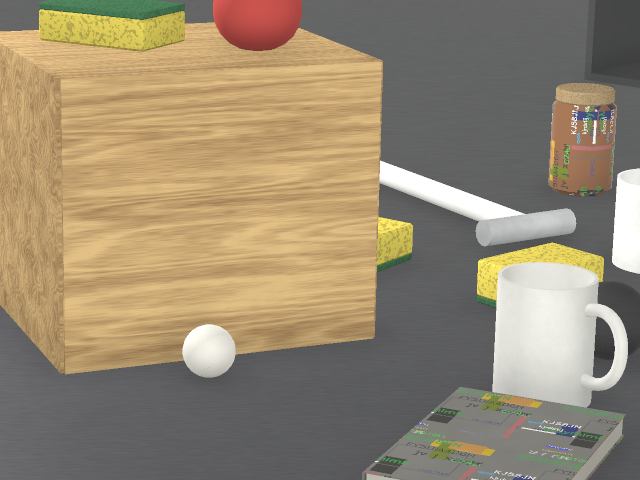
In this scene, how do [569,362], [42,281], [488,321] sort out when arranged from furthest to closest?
[488,321] > [42,281] > [569,362]

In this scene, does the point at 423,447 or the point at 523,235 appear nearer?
the point at 423,447

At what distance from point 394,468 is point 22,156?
0.470 metres

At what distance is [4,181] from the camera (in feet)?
5.419

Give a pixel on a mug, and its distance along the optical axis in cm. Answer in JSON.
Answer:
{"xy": [552, 334], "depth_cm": 144.6}

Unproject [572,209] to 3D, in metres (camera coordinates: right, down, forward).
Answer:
(0.279, -0.034, 2.091)

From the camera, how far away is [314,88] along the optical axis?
155.4 centimetres

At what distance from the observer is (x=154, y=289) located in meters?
1.542

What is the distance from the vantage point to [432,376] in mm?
1544

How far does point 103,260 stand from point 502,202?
0.709 meters

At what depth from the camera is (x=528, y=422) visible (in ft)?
4.583

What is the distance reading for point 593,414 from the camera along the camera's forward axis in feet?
4.646

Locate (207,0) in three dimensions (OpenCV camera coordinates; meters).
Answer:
(-0.214, -0.455, 3.598)

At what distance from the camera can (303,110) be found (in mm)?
1555

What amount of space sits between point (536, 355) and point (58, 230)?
0.389m

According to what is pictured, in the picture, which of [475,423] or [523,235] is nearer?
[475,423]

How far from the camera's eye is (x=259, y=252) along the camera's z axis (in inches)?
61.88

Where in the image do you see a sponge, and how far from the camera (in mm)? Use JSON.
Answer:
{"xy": [113, 23], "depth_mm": 1601}

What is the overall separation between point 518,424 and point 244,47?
16.47 inches
